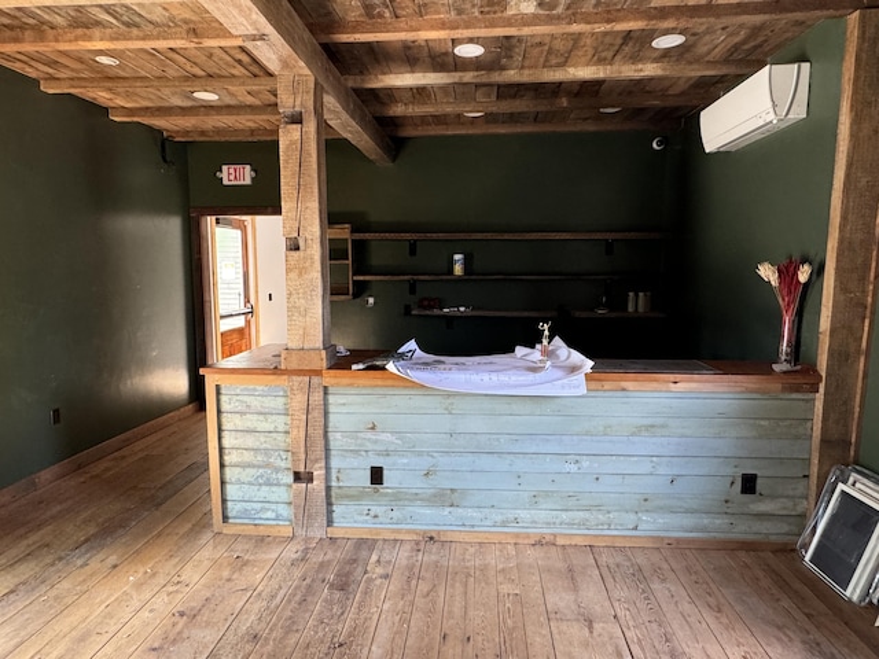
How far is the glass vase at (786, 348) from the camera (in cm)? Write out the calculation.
Edge pixels: (784, 317), (789, 372)
Actual size ≈ 27.2 cm
Size in the image = √((789 - 784)² + (372 - 317)²) = 55 px
Focal length ≈ 530 px
Distance from the camera = focal length × actual size / size in the image = 530 × 27.2 / 55 = 262.1 cm
